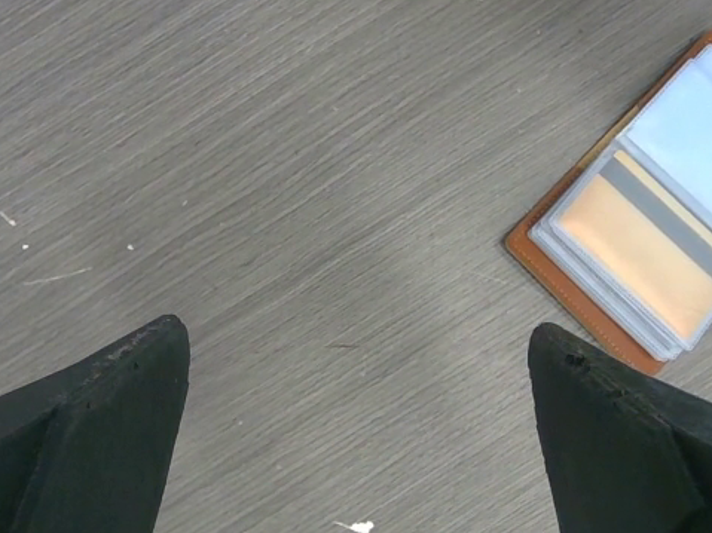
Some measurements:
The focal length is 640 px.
How far is the surface at (251, 169) from where the picture was taken? In cm, please.
=> Judging by eye, the surface at (251, 169) is 34 centimeters from the camera.
How far is the surface at (144, 92) from where the picture was taken? In cm, please.
=> Judging by eye, the surface at (144, 92) is 34 centimeters from the camera.
How far is the surface at (382, 429) from where the picture was taken? In cm, please.
=> Judging by eye, the surface at (382, 429) is 33 centimeters from the camera.
